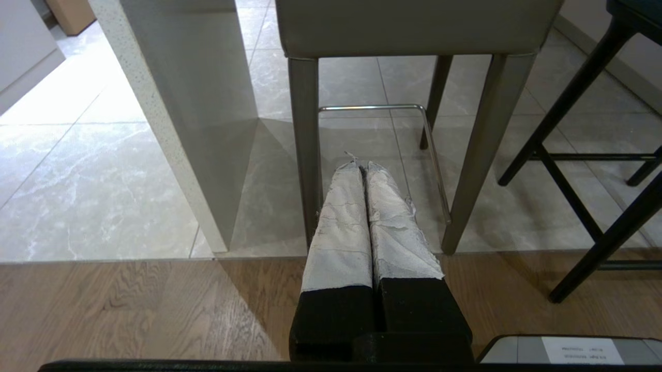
> Which is nearest the camera out of pixel (550, 77) and pixel (513, 55)?
pixel (513, 55)
> What distance is pixel (277, 89) from the camera at, in m?
1.429 m
> Find the distance between pixel (225, 127) and the camera. (Unit: m)
0.872 m
> Of the two, pixel (270, 332) and pixel (527, 146), which is closest to the camera?
pixel (270, 332)
> How far does pixel (550, 77) sit from pixel (527, 146), in m?
0.813 m
> What is the true 3D distance from pixel (513, 55) to pixel (16, 282), in m?
1.186 m
> Say how far pixel (270, 332) is from pixel (277, 89). (Unit: m)
1.020 m
> What's the distance from my viewpoint to pixel (16, 282), in m?
0.830 m
